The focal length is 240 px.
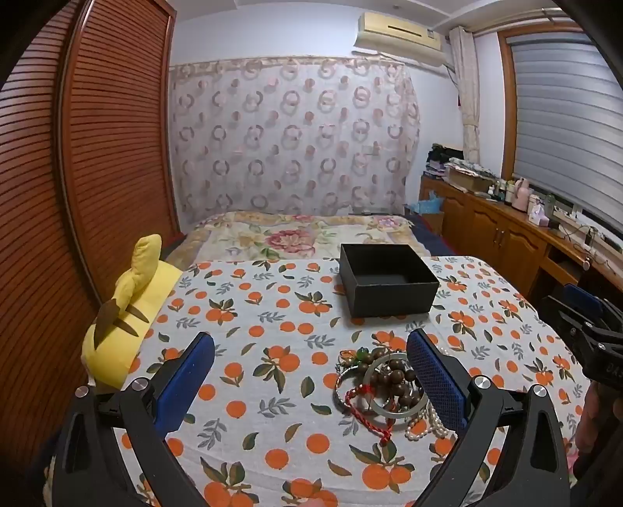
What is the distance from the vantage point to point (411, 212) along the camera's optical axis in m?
1.945

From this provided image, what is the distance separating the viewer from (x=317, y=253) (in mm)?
1113

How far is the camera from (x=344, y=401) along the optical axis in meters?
0.218

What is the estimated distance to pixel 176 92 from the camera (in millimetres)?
1491

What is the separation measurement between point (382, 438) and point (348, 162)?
2.179 m

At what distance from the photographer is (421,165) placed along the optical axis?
6.897 ft

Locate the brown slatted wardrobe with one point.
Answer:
(78, 175)

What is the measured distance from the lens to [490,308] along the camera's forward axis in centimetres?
33.6

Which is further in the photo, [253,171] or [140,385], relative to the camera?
[253,171]

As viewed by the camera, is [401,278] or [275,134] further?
[275,134]

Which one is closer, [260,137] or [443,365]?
[443,365]

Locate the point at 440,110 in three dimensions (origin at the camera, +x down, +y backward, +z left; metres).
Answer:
(-1.555, -1.779, -1.309)

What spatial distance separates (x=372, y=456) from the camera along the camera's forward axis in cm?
16.1

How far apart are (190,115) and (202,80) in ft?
1.160

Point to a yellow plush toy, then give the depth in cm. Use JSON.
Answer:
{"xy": [124, 312], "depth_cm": 41.9}

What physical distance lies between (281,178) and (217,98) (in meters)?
0.982

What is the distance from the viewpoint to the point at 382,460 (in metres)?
0.156

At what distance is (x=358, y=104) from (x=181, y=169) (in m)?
1.726

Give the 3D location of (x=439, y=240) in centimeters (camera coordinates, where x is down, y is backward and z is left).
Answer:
(-14.2, -123.8, -74.3)
